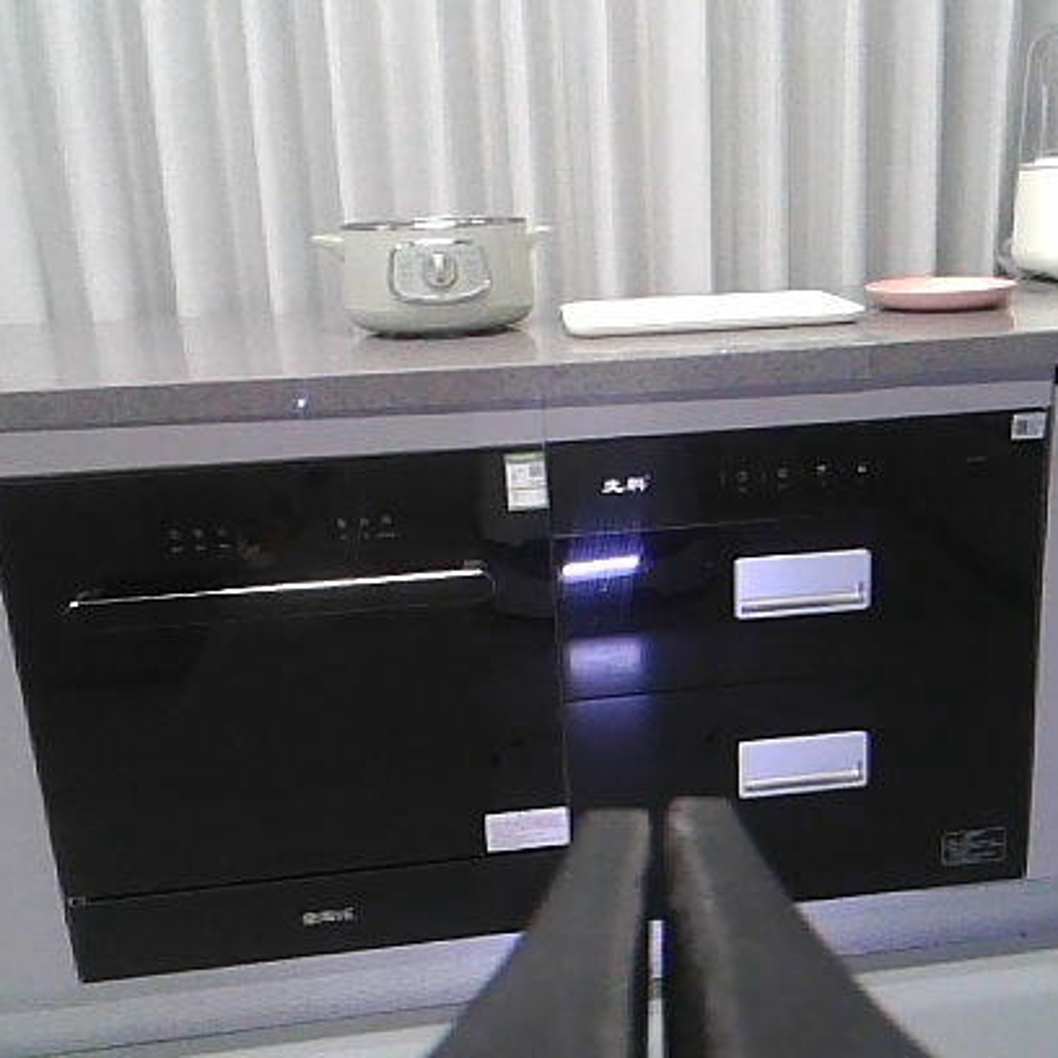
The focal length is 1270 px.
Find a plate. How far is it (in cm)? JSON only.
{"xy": [903, 291], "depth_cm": 165.3}
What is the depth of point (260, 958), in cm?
153.5
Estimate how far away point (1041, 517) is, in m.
1.51
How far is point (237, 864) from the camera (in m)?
1.49
